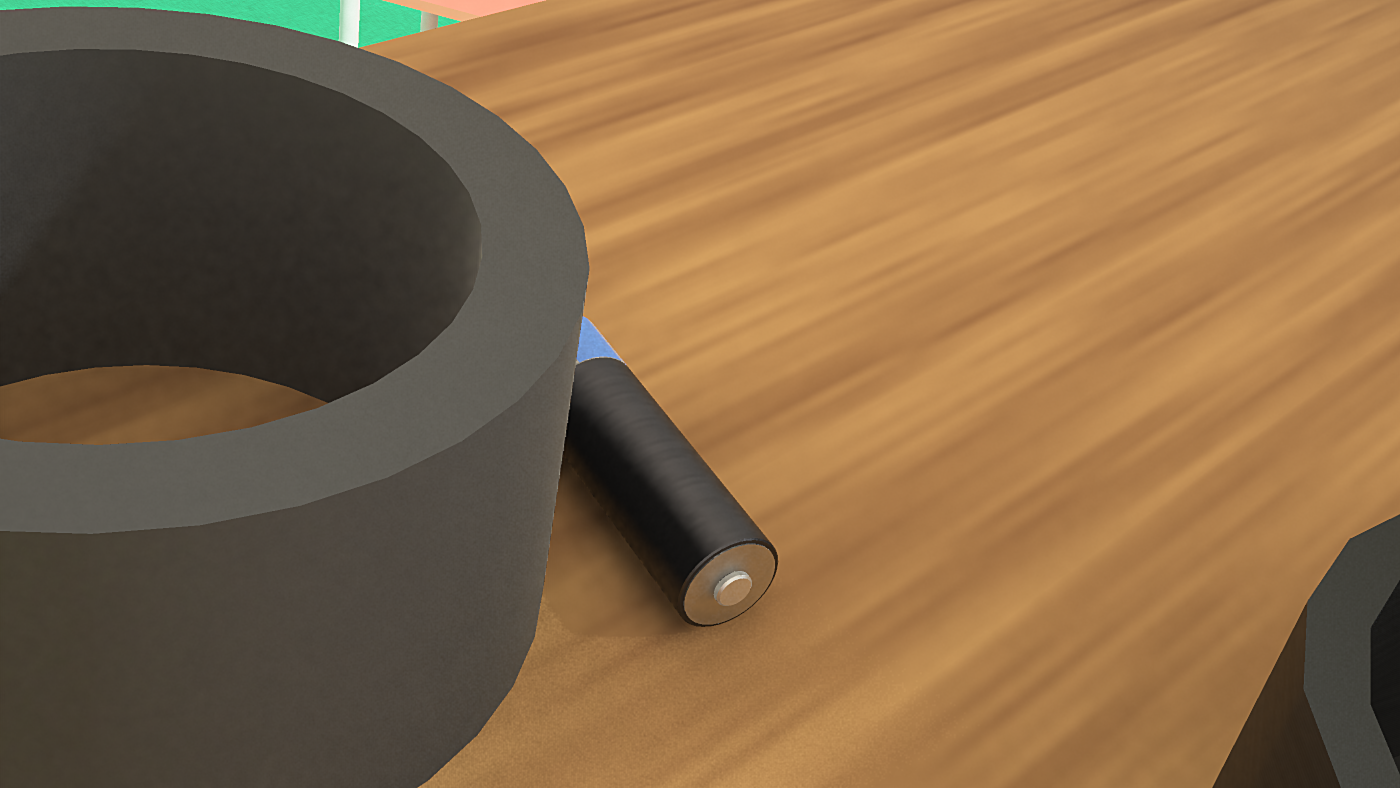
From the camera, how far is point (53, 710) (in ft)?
0.506

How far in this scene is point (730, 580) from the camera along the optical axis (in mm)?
208

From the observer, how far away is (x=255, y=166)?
0.219 m

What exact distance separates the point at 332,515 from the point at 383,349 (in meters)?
0.075

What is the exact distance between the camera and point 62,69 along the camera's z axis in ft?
0.682

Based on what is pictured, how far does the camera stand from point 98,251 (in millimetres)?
225

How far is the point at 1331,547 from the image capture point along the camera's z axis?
248 millimetres

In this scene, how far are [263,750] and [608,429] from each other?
70 millimetres

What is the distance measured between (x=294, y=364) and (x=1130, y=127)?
189mm

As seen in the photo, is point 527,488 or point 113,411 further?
point 113,411

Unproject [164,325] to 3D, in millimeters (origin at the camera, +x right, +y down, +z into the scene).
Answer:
(-73, -9, 234)

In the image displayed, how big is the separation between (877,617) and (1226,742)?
4.5cm

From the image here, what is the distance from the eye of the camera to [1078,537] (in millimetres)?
240

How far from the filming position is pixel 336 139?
0.699 ft

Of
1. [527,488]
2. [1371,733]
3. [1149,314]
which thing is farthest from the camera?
[1149,314]

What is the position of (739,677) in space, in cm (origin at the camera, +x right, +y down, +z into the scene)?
(0.5, 3.4, 20.8)

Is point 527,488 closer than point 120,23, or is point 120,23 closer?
point 527,488

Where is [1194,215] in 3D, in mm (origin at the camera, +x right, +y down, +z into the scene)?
(93, -34, 323)

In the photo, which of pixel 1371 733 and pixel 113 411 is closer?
pixel 1371 733

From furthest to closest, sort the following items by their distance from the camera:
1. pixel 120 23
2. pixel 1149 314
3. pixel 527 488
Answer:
pixel 1149 314 > pixel 120 23 > pixel 527 488

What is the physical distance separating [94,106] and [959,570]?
0.126 metres

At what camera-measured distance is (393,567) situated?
0.531 ft
